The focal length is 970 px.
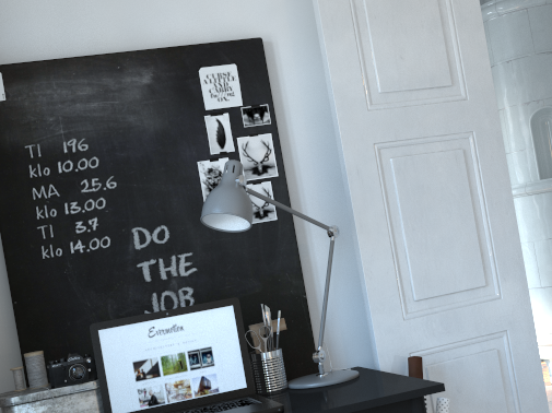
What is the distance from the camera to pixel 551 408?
5617 mm

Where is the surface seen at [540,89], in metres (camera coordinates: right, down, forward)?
(1.77, -0.78, 6.52)

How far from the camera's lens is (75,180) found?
10.2 feet

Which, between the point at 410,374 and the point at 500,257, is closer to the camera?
the point at 410,374

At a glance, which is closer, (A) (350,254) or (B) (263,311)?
(B) (263,311)

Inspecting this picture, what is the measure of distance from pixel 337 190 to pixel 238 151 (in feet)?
1.28

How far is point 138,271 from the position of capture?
312cm

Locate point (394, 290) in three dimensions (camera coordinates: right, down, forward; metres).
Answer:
(0.40, 0.28, 3.25)

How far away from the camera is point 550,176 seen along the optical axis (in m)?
6.60

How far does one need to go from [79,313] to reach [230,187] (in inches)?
27.4

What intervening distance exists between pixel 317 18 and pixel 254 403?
1325mm

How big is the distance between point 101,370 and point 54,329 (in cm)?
36

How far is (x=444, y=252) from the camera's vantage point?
335 centimetres

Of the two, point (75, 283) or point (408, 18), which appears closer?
point (75, 283)

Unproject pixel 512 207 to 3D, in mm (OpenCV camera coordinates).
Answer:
(852, 3, 3498)

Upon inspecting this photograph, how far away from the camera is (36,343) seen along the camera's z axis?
3.01m

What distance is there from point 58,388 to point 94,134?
0.85m

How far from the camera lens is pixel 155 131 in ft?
10.4

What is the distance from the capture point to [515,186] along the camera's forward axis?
21.6 ft

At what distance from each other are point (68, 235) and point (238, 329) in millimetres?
647

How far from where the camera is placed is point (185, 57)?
10.6 ft
